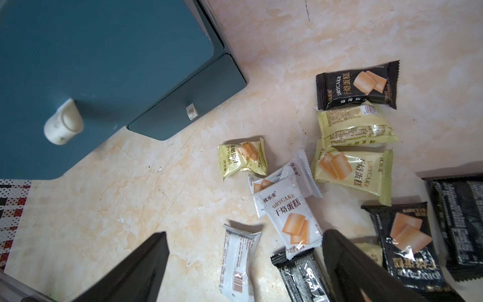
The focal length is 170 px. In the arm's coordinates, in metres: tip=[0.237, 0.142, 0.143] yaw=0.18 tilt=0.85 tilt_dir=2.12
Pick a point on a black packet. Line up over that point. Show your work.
Black packet: at (337, 92)
Spot straight below the gripper: (280, 226)
Gap right in the picture ≈ 0.080 m
Gap up in the picture ≈ 0.147 m
Picture right, in the arm's axes = (cos(yaw), sin(yaw)) = (cos(0.18), sin(0.18)) = (0.984, 0.179)
Picture up, in the arm's axes = (-sin(yaw), cos(yaw)) = (-0.179, 0.984)
Move = gap right × picture right + gap up × picture up = 0.080 × (0.984, 0.179) + 0.147 × (-0.179, 0.984) = (0.052, 0.159) m
Target = tip + move = (0.237, 0.142) + (0.052, 0.159) = (0.289, 0.301) m
Length of the move = √(0.052² + 0.159²) = 0.167 m
Lined up before the move (within 0.02 m)? 0.167 ≥ 0.02, so no
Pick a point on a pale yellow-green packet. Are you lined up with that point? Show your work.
Pale yellow-green packet: at (351, 126)
Spot straight below the gripper: (280, 226)
Gap right in the picture ≈ 0.084 m
Gap up in the picture ≈ 0.100 m
Picture right, in the arm's axes = (cos(yaw), sin(yaw)) = (cos(0.18), sin(0.18)) = (0.984, 0.179)
Picture up, in the arm's axes = (-sin(yaw), cos(yaw)) = (-0.179, 0.984)
Move = gap right × picture right + gap up × picture up = 0.084 × (0.984, 0.179) + 0.100 × (-0.179, 0.984) = (0.065, 0.113) m
Target = tip + move = (0.237, 0.142) + (0.065, 0.113) = (0.302, 0.255) m
Length of the move = √(0.065² + 0.113²) = 0.130 m
Lined up (within 0.02 m)? 0.130 ≥ 0.02, so no
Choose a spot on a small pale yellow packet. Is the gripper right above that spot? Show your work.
Small pale yellow packet: at (242, 156)
Spot straight below the gripper: (280, 226)
Gap right in the picture ≈ -0.046 m
Gap up in the picture ≈ 0.082 m
Picture right, in the arm's axes = (cos(yaw), sin(yaw)) = (cos(0.18), sin(0.18)) = (0.984, 0.179)
Picture up, in the arm's axes = (-sin(yaw), cos(yaw)) = (-0.179, 0.984)
Move = gap right × picture right + gap up × picture up = -0.046 × (0.984, 0.179) + 0.082 × (-0.179, 0.984) = (-0.060, 0.072) m
Target = tip + move = (0.237, 0.142) + (-0.060, 0.072) = (0.177, 0.214) m
Length of the move = √((-0.060)² + 0.072²) = 0.094 m
Lined up (within 0.02 m)? 0.094 ≥ 0.02, so no
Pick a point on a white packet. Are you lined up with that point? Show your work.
White packet: at (240, 241)
Spot straight below the gripper: (280, 226)
Gap right in the picture ≈ -0.054 m
Gap up in the picture ≈ -0.020 m
Picture right, in the arm's axes = (cos(yaw), sin(yaw)) = (cos(0.18), sin(0.18)) = (0.984, 0.179)
Picture up, in the arm's axes = (-sin(yaw), cos(yaw)) = (-0.179, 0.984)
Move = gap right × picture right + gap up × picture up = -0.054 × (0.984, 0.179) + (-0.020) × (-0.179, 0.984) = (-0.050, -0.029) m
Target = tip + move = (0.237, 0.142) + (-0.050, -0.029) = (0.187, 0.113) m
Length of the move = √((-0.050)² + (-0.029)²) = 0.058 m
Lined up (within 0.02 m)? 0.058 ≥ 0.02, so no
